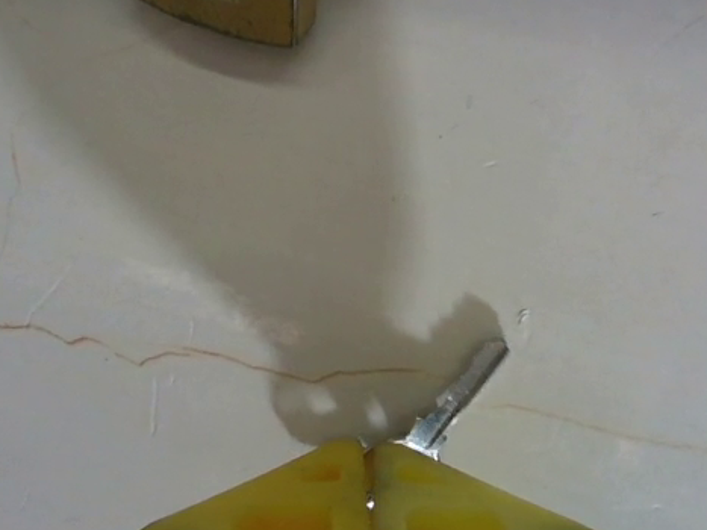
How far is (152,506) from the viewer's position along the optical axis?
11.0cm

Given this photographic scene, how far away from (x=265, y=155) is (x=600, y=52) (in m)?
0.051

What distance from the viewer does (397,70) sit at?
8.7 centimetres

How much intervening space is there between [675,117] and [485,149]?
0.087 feet

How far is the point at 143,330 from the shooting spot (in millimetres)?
103

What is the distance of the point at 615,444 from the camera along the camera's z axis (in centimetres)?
9.2

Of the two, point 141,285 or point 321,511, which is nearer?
point 321,511

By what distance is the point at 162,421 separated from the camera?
0.106 meters

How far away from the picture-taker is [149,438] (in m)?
0.107

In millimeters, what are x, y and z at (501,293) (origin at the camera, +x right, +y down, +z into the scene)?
(23, 4, 91)

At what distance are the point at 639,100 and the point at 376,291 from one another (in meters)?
0.047

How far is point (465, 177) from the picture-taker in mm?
88

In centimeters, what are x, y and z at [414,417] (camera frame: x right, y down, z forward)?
(1.0, 2.5, 9.7)

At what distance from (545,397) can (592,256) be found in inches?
0.92

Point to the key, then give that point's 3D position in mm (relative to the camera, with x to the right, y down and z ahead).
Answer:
[454, 391], at (16, 20, 95)

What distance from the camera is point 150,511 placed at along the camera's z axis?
0.110 m

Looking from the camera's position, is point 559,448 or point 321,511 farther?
point 559,448
